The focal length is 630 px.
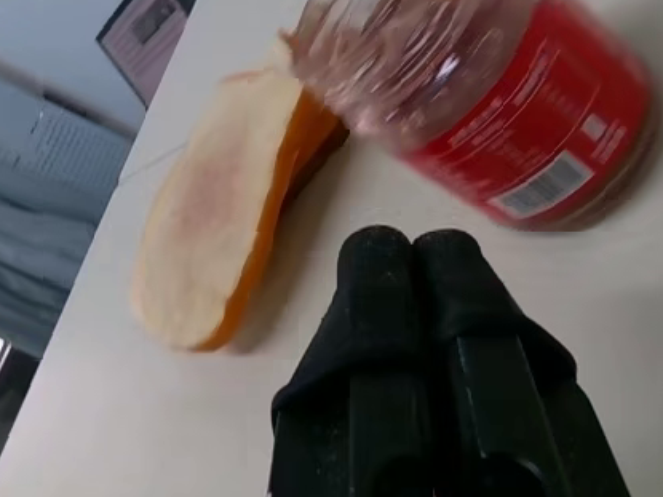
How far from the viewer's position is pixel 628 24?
184 mm

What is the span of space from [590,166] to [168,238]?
0.744 ft

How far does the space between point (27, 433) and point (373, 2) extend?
562mm

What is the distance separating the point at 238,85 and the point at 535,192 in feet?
0.68

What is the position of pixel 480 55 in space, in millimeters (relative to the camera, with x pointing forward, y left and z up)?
(134, -32, 42)

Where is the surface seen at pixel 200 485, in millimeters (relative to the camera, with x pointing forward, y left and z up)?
(285, 58, -104)

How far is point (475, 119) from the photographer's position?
141mm

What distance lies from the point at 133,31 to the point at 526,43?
1088mm

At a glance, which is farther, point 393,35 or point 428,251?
point 393,35

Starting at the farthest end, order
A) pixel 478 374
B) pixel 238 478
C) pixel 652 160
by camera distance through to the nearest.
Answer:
1. pixel 238 478
2. pixel 652 160
3. pixel 478 374

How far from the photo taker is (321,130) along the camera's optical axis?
0.922 ft

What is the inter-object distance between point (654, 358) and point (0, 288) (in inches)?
57.89

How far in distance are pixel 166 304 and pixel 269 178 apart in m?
0.09

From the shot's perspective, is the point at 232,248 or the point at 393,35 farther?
the point at 232,248

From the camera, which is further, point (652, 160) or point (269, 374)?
point (269, 374)

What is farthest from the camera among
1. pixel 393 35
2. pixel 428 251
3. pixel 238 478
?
pixel 238 478

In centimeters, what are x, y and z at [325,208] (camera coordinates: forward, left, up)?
(29.1, 0.3, 1.9)

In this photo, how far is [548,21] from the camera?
0.458ft

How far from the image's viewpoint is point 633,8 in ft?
0.61

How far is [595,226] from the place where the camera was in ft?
0.56

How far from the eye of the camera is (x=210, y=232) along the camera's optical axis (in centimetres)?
29.7

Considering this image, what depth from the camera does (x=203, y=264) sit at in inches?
11.58

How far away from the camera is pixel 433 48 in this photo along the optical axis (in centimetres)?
13.3
